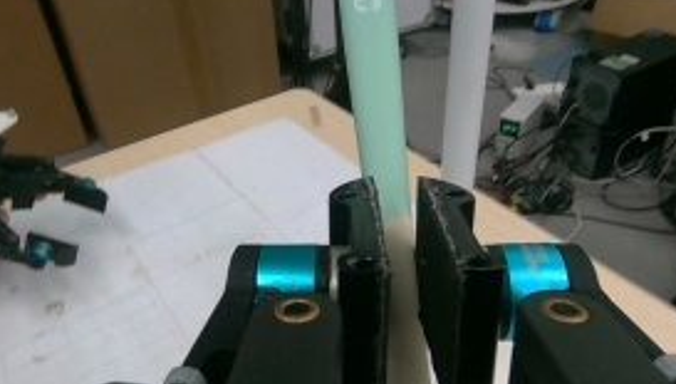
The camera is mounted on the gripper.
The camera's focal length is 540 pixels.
Q: How much farther into the scene does pixel (281, 55) lie than pixel (23, 122)? Round it.
A: Around 25 in, I think.
Q: How much farther into the scene does pixel (612, 87) lie than pixel (154, 231)? Round it.
A: Around 38 in, I think.
Q: How much farther into the scene does pixel (147, 159) lie than pixel (107, 303)? Round it.
A: Around 9 in, I think.
Q: distance camera pixel (288, 102)
Round it.
A: Depth: 32 in.
Q: Roughly how far is pixel (147, 159) from pixel (154, 231) in the actual scene? Round it.
A: Just about 7 in.
